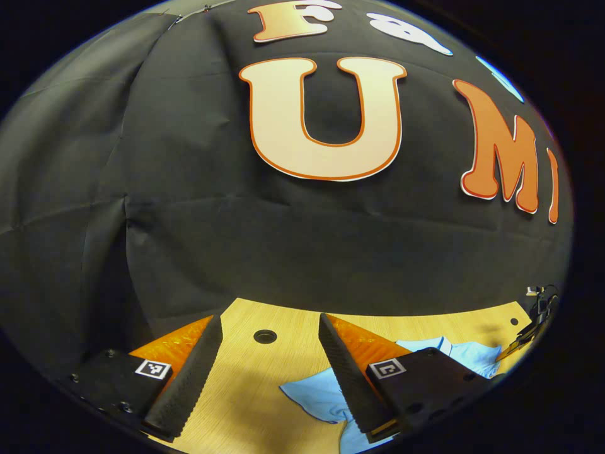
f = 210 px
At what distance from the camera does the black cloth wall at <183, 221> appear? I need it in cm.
41.3 cm
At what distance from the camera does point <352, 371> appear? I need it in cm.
7.3 cm
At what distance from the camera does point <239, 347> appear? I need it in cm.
34.5 cm
